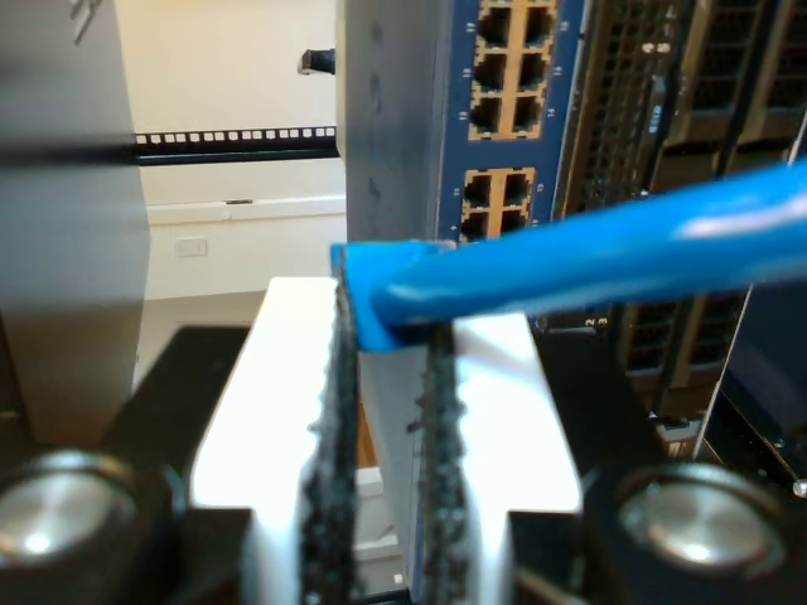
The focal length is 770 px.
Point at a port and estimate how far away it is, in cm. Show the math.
Pixel: (488, 72)
Opposite edges: (487, 90), (491, 54)
Span in the image = √((491 − 487)² + (90 − 54)²) = 36 px
Actual span ≈ 1.2 cm
Depth = focal length × actual span ÷ span in the image = 770 × 1.2 ÷ 36 = 25.7 cm
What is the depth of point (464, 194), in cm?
27.6
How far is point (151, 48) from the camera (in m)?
2.784
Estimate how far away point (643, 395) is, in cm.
32.7
